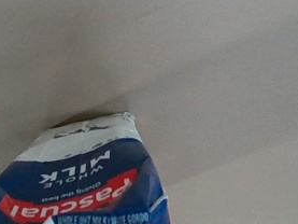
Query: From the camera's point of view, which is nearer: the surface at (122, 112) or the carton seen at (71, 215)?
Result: The carton seen at (71, 215).
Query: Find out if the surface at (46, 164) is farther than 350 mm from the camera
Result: No.
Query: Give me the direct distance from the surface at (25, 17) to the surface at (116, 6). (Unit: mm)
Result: 63 mm.
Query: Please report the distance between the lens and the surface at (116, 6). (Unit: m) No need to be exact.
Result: 0.28 m.
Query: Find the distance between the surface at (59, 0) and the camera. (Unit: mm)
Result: 275 mm.
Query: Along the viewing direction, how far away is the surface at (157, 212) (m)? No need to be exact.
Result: 0.14 m.
